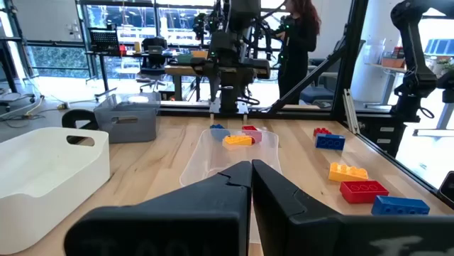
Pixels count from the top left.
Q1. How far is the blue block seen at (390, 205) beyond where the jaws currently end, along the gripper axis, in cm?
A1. Roughly 18.0 centimeters.

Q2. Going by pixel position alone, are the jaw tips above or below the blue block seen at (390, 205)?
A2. Above.

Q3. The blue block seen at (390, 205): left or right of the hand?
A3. Right.

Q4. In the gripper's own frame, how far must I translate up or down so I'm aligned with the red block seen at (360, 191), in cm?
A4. Down by 16.8 centimeters.

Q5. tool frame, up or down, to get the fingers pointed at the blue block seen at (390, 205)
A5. Down.

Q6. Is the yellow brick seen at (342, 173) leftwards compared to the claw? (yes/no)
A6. No.

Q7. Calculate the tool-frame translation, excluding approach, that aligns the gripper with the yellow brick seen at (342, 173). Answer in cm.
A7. Right by 20.3 centimeters, then down by 16.9 centimeters.

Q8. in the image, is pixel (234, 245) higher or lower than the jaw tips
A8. Lower.

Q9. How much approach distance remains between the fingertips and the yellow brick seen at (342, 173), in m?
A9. Roughly 0.281 meters.

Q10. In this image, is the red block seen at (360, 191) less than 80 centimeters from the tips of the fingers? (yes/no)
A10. Yes.

